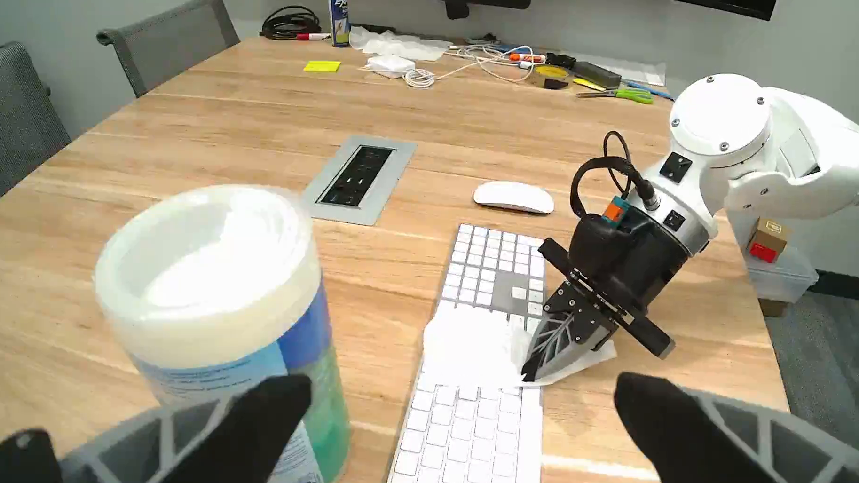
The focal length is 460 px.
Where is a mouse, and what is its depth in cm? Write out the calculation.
Pixel: (514, 194)
Edges: (474, 190), (554, 202)
Apparent size = sqrt((554 - 474)^2 + (202 - 190)^2) = 81 px
Actual size: about 11.4 cm
Depth = focal length * actual size / apparent size = 460 * 11.4 / 81 = 64.7 cm
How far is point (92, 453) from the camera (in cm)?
6.2
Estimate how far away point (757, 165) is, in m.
0.331
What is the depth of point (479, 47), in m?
1.260
